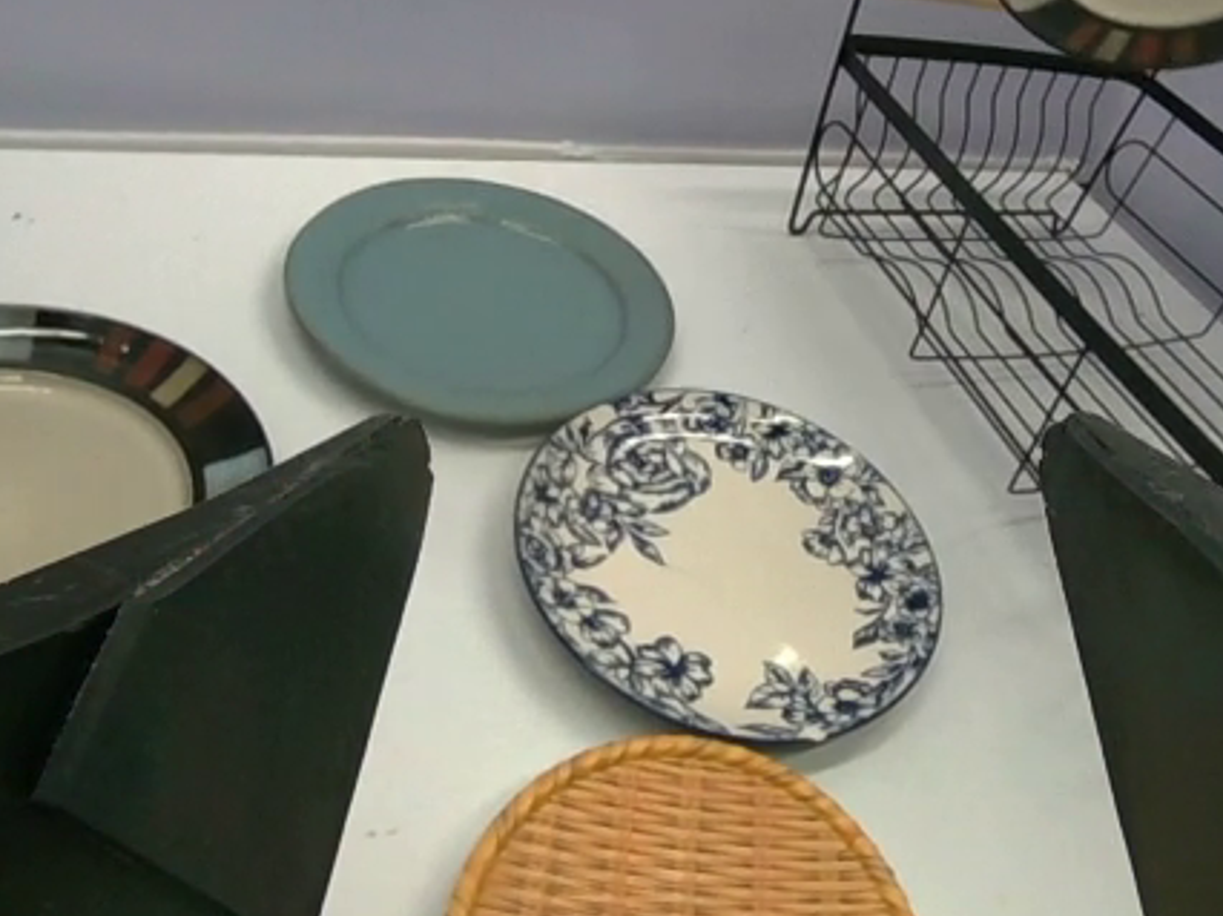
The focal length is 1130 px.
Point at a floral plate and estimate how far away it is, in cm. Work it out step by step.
Position in the image: (722, 558)
Endpoints: (529, 466), (925, 663)
Size in the image = sqrt((925 - 529)**2 + (663 - 466)**2) = 442 px
Actual size ~ 21.2 cm
Depth = focal length * actual size / size in the image = 1130 * 21.2 / 442 = 54.2 cm
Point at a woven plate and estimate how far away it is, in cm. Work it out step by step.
Position in the image: (658, 854)
Endpoints: (472, 855), (879, 855)
Size in the image = 879 - 472 = 407 px
Actual size ~ 15.7 cm
Depth = focal length * actual size / size in the image = 1130 * 15.7 / 407 = 43.6 cm
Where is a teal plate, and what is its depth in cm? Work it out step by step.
Position in the image: (492, 308)
Endpoints: (285, 267), (669, 339)
Size in the image = sqrt((669 - 285)**2 + (339 - 267)**2) = 391 px
Actual size ~ 21.5 cm
Depth = focal length * actual size / size in the image = 1130 * 21.5 / 391 = 62.1 cm
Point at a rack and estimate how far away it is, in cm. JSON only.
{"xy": [1086, 251], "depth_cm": 96.9}
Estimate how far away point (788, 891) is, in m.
0.428
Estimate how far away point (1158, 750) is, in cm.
10.8
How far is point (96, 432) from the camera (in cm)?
49.6
